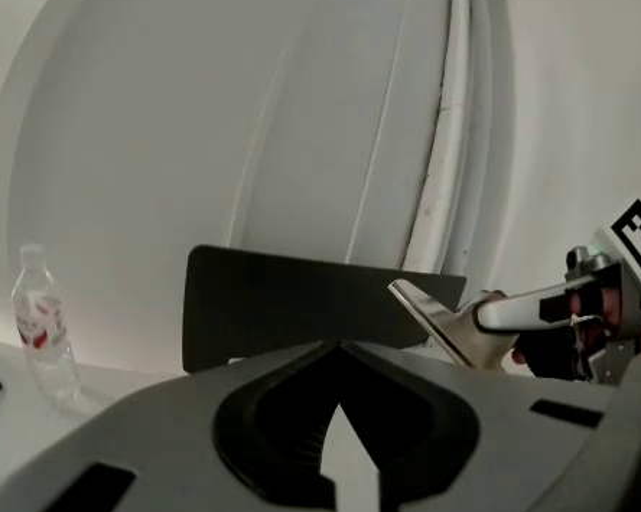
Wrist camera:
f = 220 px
1. Taking 88 centimeters as the threshold, is the board @ <292, 307> beyond it from the camera?
no
2. How much distance separates the camera from the surface at <228, 195>?
39.3 centimeters.
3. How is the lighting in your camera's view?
The lighting is rather dim and muted, with soft shading across the pale background.
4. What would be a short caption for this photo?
Gripper view with bottle and dark panel
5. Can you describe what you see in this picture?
A clear plastic bottle with red marks on its label stands to the left of a dark rectangular panel, with a hand-held metallic device on the right and pale surfaces all around.
6. Quick one: depth of the surface at <325, 319>?
That's 43.0 centimeters.
